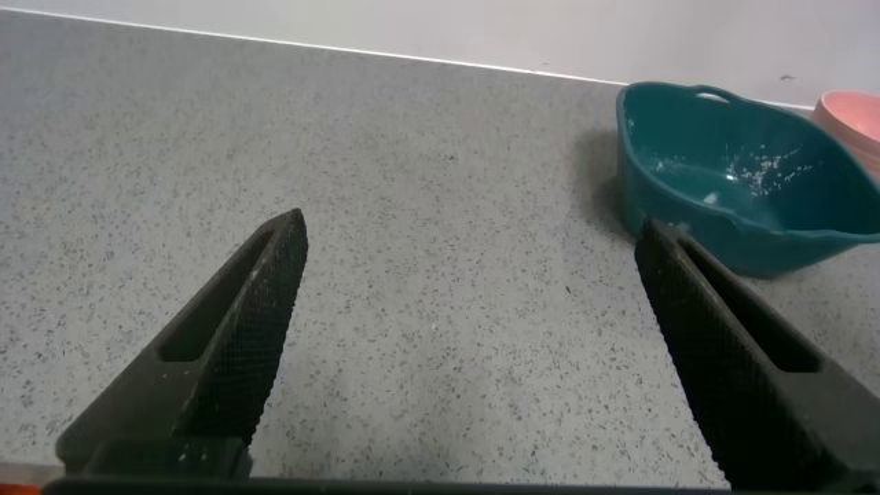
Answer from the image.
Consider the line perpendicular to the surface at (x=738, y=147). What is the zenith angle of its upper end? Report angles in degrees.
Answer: about 75°
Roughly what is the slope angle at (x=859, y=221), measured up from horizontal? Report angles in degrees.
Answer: about 79°
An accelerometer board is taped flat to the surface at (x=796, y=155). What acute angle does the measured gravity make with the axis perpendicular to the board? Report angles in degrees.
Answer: about 72°
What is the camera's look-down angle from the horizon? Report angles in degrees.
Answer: about 45°
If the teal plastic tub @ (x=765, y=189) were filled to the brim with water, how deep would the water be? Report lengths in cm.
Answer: about 7.5 cm
